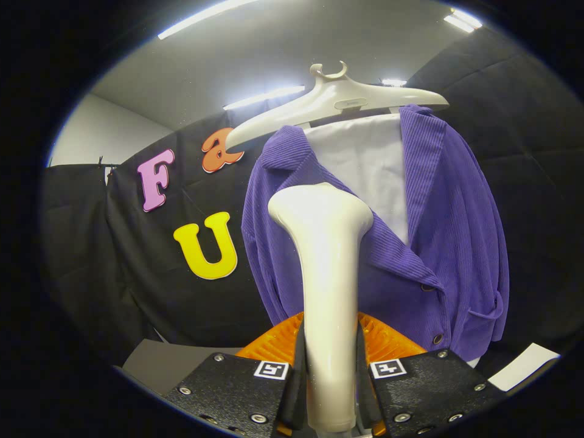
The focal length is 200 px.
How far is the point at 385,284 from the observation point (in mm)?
203

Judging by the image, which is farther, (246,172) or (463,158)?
(246,172)

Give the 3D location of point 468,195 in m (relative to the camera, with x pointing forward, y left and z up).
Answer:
(0.181, -0.223, 0.039)

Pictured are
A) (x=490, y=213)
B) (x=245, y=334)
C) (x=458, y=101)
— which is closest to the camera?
(x=490, y=213)

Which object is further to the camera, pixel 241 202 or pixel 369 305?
pixel 241 202

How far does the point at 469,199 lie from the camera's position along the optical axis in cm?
18.0

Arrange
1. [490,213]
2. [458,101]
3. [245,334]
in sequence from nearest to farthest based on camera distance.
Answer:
[490,213] < [458,101] < [245,334]

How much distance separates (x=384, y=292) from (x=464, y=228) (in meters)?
0.141

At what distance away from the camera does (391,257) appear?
0.189 metres

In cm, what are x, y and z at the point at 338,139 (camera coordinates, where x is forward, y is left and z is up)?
(22.6, -5.4, 11.5)

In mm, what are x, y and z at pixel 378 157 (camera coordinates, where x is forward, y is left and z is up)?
(222, -105, 90)

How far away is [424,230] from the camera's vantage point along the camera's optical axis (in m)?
0.197

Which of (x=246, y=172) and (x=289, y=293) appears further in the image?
(x=246, y=172)

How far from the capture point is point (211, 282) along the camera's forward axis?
0.820 m

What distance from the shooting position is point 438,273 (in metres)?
0.191

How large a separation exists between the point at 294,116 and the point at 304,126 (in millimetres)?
26

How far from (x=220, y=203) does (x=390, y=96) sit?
2.561 ft

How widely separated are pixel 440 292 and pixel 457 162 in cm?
19.9

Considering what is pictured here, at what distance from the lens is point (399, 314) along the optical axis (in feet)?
0.663

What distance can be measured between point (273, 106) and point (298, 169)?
35.38 inches

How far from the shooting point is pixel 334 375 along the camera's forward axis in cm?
7.6

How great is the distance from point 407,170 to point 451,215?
88 millimetres

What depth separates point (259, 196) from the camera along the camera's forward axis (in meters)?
0.242
